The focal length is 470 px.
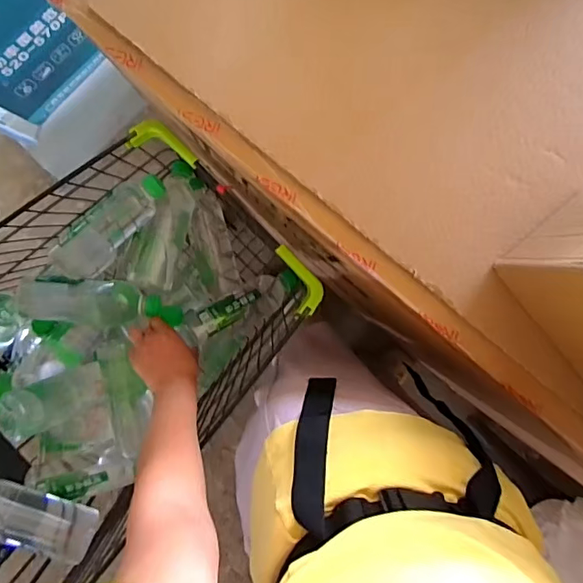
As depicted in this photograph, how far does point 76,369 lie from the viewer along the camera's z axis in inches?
29.55

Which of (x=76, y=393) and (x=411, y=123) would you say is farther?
(x=76, y=393)

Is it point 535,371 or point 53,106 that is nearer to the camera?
point 535,371

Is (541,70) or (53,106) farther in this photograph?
(53,106)

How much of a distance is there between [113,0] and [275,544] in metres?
0.54

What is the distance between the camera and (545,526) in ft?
3.00

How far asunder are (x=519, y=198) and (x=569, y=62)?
157 millimetres

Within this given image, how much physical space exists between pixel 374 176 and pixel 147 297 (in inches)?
14.70

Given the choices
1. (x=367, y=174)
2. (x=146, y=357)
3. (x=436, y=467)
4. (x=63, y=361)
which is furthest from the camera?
(x=63, y=361)

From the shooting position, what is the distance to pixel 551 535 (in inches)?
35.51

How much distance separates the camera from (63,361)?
0.73 metres

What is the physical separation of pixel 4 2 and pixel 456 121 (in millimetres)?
824

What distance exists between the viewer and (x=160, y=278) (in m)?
0.69

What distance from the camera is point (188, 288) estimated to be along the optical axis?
2.367 feet

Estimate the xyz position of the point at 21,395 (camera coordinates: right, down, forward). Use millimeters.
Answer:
(-358, 128, 630)

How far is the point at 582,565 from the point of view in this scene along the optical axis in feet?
2.88

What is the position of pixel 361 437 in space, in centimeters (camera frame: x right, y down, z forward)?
(6.3, 13.0, 47.4)

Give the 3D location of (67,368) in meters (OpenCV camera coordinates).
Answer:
(-0.346, 0.109, 0.731)

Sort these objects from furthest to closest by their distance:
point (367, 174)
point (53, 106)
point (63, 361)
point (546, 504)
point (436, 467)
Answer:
1. point (53, 106)
2. point (546, 504)
3. point (63, 361)
4. point (367, 174)
5. point (436, 467)

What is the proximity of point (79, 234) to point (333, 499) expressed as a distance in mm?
475

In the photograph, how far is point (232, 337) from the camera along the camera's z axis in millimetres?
805

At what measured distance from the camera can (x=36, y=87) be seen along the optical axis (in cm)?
98.5

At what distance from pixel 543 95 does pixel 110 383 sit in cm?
64.9
